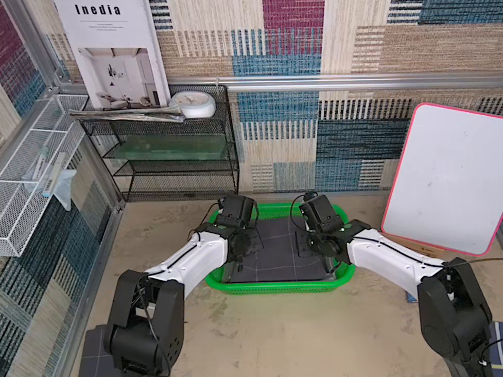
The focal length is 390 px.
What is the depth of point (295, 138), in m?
1.112
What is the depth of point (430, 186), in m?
0.973
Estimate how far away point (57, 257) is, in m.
0.958
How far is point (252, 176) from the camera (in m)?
1.208
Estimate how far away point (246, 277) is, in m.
0.961
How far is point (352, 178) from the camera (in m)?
1.238
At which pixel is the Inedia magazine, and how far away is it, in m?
(124, 69), 0.846 m
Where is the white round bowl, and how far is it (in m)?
(193, 104), 0.910 m
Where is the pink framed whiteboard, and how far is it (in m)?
(460, 168), 0.940 m
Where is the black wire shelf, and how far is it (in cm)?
(193, 159), 94.8 cm
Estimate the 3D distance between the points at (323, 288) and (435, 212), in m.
0.336
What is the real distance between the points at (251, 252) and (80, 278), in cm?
50.8
